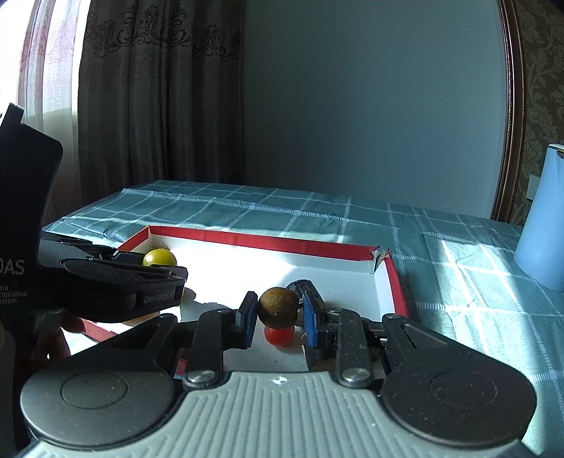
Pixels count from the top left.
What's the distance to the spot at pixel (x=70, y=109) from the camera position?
~62.1 cm
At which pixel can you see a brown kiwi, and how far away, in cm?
(x=279, y=307), 13.0 cm
